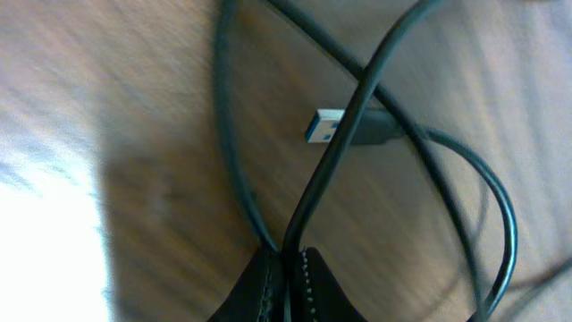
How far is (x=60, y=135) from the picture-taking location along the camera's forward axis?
2.90 inches

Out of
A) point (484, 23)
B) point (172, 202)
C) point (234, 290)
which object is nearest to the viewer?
point (234, 290)

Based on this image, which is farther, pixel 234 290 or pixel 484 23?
pixel 484 23

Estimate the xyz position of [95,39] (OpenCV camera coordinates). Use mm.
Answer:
(-49, -31, 73)

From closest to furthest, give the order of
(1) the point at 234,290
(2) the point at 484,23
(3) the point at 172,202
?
(1) the point at 234,290
(3) the point at 172,202
(2) the point at 484,23

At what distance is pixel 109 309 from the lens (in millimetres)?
85

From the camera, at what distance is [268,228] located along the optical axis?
0.330 ft

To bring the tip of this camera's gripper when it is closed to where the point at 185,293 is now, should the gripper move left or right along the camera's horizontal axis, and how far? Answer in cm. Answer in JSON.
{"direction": "left", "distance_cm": 3.2}

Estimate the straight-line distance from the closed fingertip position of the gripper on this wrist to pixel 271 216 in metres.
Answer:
0.017

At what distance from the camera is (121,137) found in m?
0.079

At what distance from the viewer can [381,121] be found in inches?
4.35

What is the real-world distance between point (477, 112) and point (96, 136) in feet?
0.494

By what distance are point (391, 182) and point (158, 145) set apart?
0.088 meters

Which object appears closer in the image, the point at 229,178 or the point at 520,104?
the point at 229,178

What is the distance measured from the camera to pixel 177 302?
0.302ft

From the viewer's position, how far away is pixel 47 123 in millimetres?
72

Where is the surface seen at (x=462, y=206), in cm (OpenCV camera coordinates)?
(8.4, 2.2, 14.0)

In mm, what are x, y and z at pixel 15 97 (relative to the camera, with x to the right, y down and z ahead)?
(-66, -16, 69)

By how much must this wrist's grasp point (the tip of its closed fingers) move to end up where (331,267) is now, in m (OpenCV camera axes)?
(0.018, 0.008, 0.019)

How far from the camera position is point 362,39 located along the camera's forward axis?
0.340 ft

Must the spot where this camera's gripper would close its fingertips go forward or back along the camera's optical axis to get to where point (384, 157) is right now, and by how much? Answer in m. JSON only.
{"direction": "forward", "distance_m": 0.020}

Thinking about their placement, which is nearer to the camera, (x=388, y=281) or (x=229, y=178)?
(x=229, y=178)

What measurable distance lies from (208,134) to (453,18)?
0.109m

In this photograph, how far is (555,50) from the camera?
0.148m

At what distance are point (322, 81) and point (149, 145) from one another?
59 millimetres

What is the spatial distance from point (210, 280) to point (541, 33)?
0.616ft
